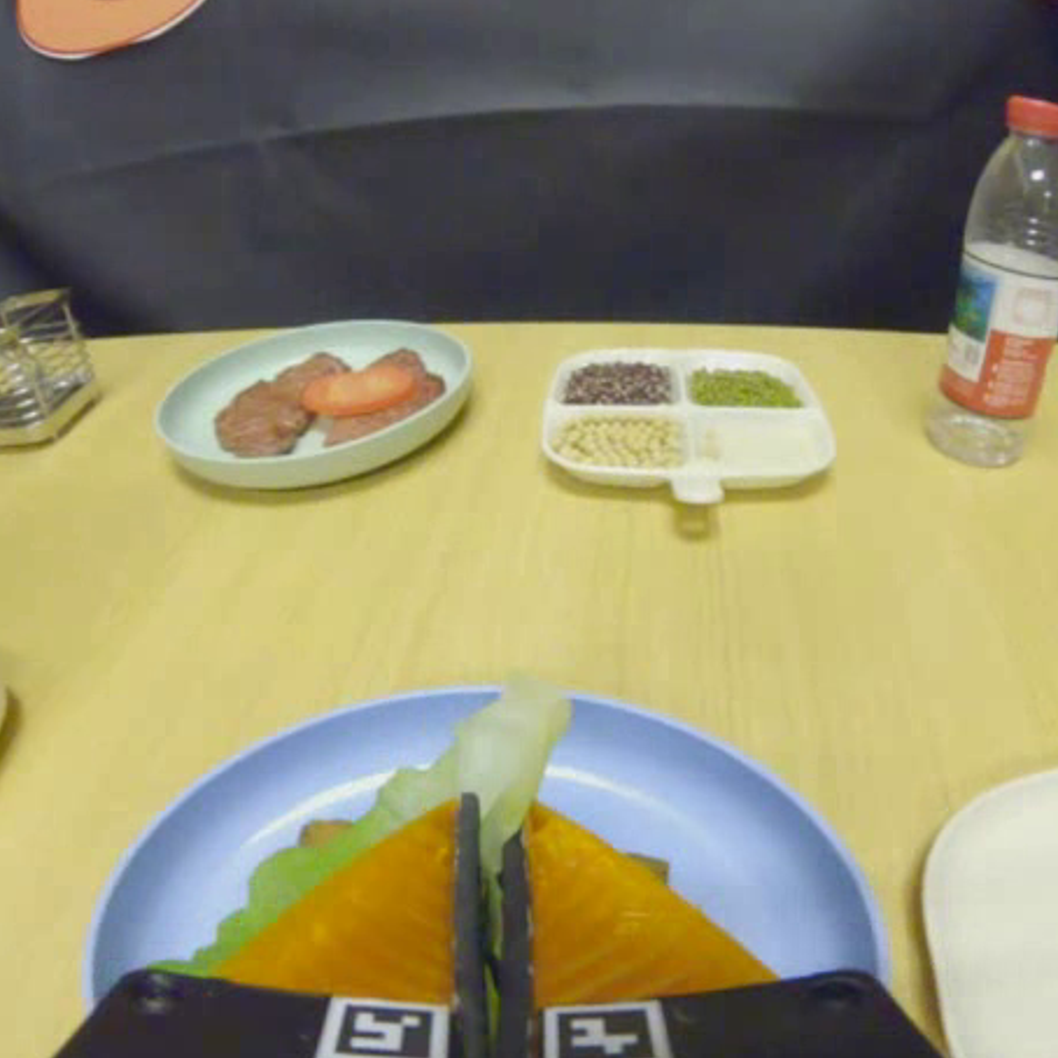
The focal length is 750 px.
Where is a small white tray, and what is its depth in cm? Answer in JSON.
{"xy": [744, 448], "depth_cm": 39.2}
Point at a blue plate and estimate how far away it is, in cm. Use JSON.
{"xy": [651, 779], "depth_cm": 20.3}
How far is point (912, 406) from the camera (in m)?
0.46
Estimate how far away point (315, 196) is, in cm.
66.8
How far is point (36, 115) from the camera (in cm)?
61.2
